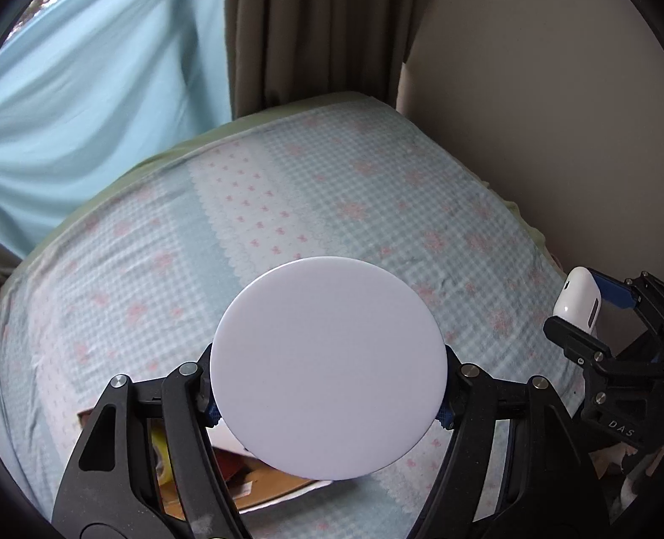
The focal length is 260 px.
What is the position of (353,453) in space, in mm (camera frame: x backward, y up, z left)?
(-67, -58, -7)

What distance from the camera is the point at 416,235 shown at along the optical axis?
0.440 metres

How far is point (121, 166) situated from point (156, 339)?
0.661m

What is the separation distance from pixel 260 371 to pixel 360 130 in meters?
0.629

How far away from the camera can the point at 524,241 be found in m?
0.441

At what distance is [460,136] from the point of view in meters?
0.640

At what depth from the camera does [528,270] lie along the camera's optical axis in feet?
1.370

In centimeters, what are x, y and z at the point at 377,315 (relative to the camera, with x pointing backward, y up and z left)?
(-8.4, -1.5, -1.5)

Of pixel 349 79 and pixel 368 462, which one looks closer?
pixel 368 462

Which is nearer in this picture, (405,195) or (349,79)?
(405,195)

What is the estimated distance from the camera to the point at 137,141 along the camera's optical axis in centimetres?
56.5

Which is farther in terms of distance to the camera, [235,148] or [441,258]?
[235,148]

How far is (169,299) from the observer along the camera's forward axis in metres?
0.347

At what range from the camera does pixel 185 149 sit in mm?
496

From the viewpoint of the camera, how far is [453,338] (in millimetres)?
352

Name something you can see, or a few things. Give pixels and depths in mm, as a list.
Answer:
- bed (288,184): 471 mm
- white-bottomed green striped cup (329,367): 77 mm

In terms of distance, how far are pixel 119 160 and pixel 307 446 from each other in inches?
36.47

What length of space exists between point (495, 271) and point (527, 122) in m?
0.414
